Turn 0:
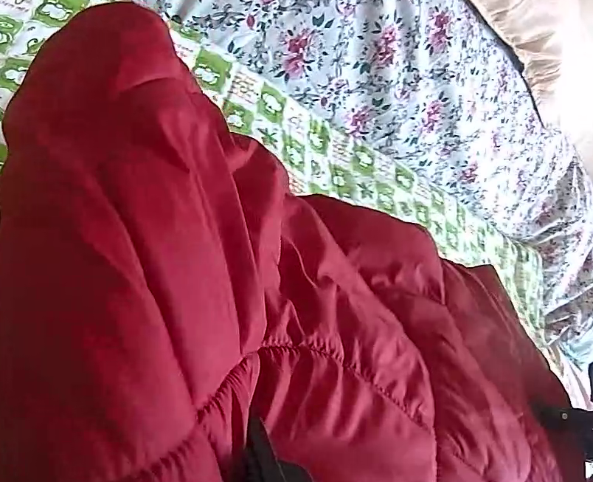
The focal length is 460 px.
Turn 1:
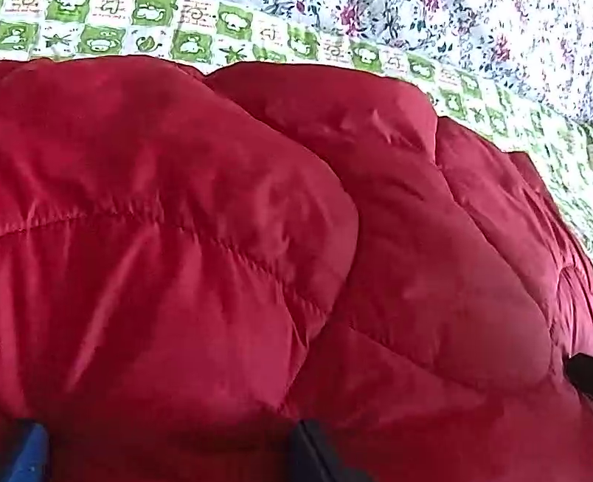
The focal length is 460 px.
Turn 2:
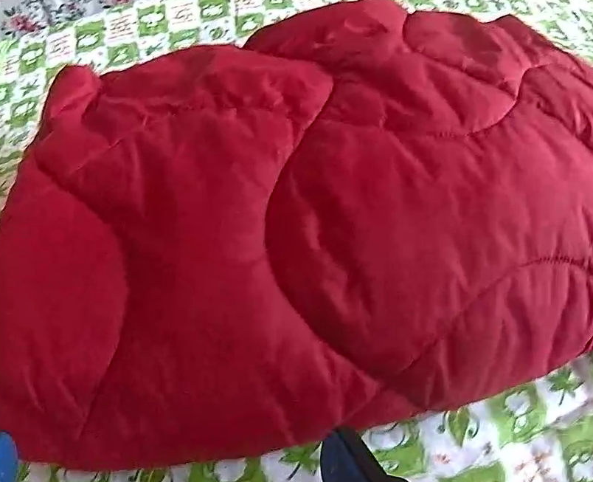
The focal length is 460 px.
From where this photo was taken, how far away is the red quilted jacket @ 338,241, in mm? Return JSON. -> {"value_mm": 186}
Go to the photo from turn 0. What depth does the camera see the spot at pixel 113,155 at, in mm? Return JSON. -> {"value_mm": 112}
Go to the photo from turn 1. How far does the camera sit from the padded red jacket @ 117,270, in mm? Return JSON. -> {"value_mm": 106}
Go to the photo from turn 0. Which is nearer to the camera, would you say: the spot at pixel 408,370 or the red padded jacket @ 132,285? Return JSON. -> {"value": "red padded jacket @ 132,285"}
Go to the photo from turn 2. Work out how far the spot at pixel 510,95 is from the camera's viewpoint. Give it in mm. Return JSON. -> {"value_mm": 249}
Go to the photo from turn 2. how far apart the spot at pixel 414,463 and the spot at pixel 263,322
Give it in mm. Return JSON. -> {"value_mm": 112}
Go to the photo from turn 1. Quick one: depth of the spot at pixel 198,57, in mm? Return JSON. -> {"value_mm": 389}
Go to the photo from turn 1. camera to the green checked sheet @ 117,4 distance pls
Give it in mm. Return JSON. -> {"value_mm": 373}
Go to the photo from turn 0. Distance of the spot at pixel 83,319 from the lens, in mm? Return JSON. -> {"value_mm": 81}
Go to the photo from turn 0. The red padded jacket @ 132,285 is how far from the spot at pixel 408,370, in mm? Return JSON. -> {"value_mm": 141}
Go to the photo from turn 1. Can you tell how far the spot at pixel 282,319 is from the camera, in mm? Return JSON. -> {"value_mm": 117}
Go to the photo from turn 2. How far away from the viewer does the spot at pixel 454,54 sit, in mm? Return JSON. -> {"value_mm": 282}
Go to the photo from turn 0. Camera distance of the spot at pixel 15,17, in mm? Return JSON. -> {"value_mm": 304}
